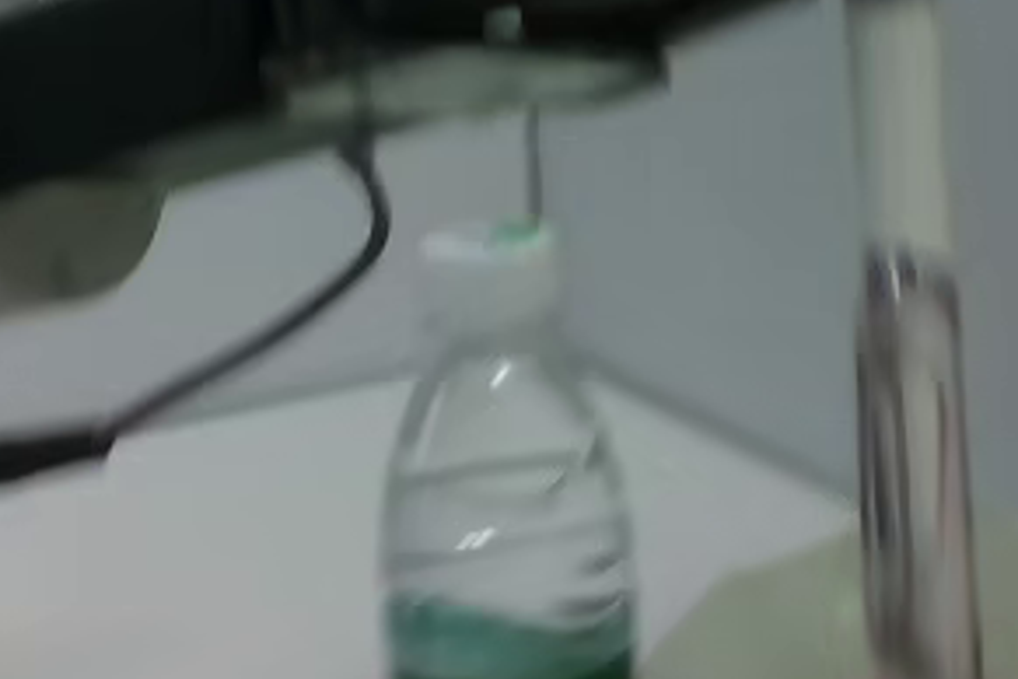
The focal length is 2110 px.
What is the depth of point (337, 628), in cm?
71.8
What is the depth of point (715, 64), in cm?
85.3
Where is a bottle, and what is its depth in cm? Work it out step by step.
Location: (502, 512)
Edges: (386, 586), (631, 579)
Size in pixels = sqrt((631 - 386)**2 + (586 - 579)**2) = 245 px
Real size ~ 5.7 cm
Depth = focal length * real size / size in pixels = 2110 * 5.7 / 245 = 49.1 cm
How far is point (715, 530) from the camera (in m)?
0.784
